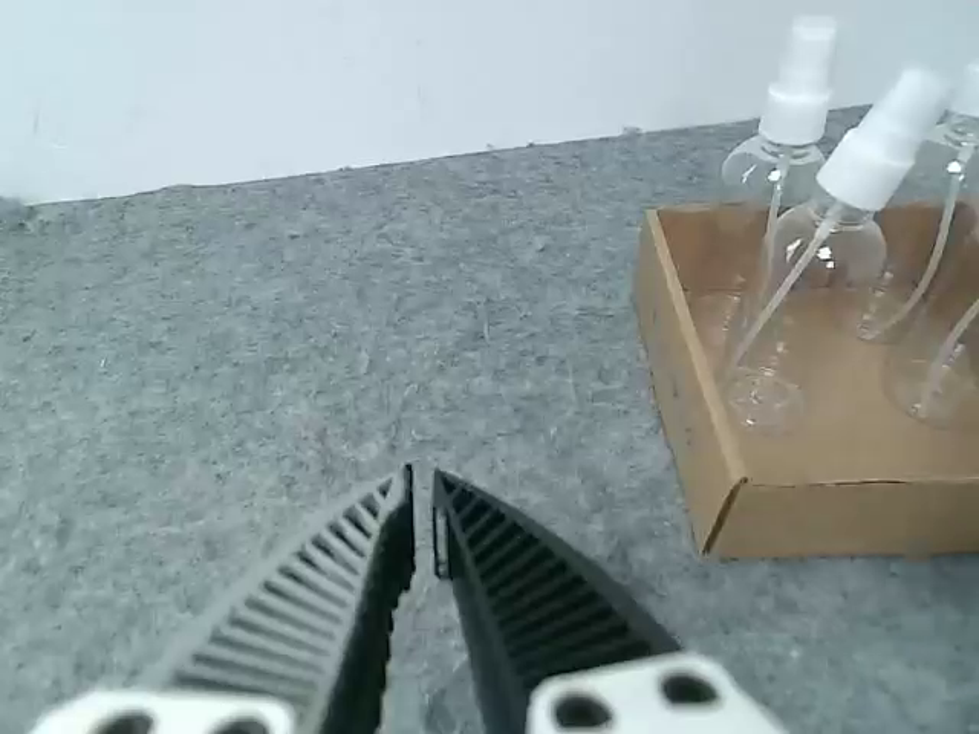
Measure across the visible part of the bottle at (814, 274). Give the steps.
Physical span ~ 16.1 cm
Opposite edges: (740, 423), (917, 70)
Apparent span = sqrt((917 - 740)**2 + (423 - 70)**2) = 395 px
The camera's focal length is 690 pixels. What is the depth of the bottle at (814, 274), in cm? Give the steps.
Distance = focal length * physical span / apparent span = 690 * 16.1 / 395 = 28.1 cm
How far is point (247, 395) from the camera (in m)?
0.342
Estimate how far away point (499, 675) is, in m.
0.083
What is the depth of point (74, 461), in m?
0.314
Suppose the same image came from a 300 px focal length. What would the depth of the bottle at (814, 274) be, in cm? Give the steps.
Distance = focal length * physical span / apparent span = 300 * 16.1 / 395 = 12.2 cm
